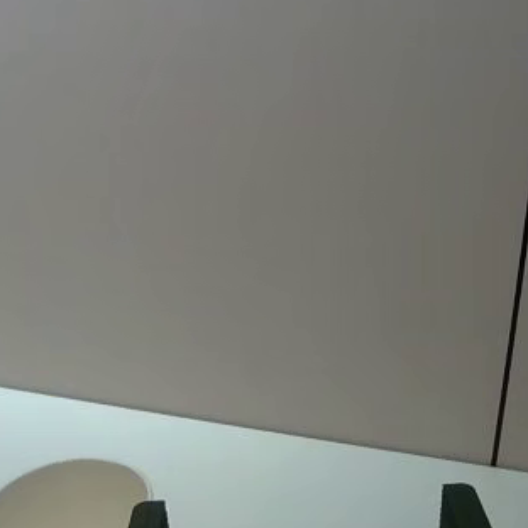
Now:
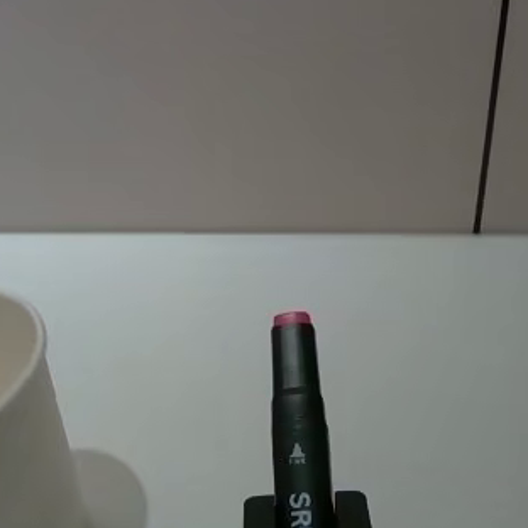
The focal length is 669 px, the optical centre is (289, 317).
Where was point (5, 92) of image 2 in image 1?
[166, 368]
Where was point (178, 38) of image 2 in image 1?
[292, 353]
